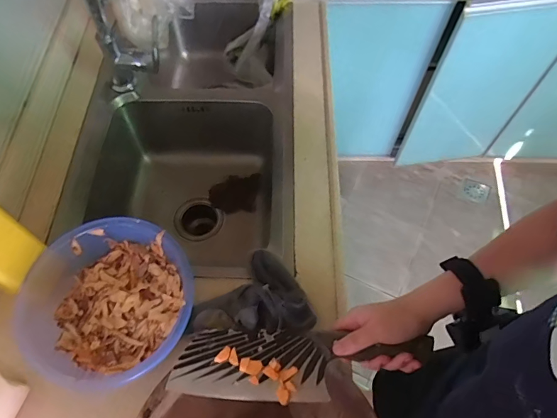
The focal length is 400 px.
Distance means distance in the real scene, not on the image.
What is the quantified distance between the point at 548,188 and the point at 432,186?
1.598 ft

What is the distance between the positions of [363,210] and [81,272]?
4.016ft

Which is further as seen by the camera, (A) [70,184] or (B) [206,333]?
(A) [70,184]

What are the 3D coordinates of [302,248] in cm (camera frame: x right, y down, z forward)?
(3.7, 6.3, 63.2)

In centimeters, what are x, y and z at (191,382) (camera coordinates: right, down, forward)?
(-9.7, 19.4, 43.3)

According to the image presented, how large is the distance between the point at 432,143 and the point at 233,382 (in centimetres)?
138.5

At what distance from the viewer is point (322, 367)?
0.444m

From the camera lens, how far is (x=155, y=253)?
577 millimetres

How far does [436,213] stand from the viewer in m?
1.611

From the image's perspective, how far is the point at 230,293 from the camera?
565mm

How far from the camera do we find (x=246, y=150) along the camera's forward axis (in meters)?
0.942

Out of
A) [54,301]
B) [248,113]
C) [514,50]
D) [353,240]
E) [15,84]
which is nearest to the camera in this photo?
[54,301]

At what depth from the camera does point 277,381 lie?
432 mm

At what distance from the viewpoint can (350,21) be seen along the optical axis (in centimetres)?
119.1

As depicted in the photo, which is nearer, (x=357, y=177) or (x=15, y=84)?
(x=15, y=84)

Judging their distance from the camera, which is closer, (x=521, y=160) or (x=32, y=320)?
(x=32, y=320)

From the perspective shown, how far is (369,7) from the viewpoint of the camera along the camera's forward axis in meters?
1.137

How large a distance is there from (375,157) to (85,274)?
1.349 meters

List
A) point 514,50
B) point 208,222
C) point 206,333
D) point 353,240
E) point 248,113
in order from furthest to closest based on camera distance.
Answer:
point 353,240 > point 514,50 > point 208,222 > point 248,113 > point 206,333

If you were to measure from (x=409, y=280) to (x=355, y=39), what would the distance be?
2.767 feet

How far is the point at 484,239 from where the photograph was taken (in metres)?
1.538

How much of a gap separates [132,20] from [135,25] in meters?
0.010

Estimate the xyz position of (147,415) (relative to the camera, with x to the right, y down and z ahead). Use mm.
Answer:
(-160, 252, 470)
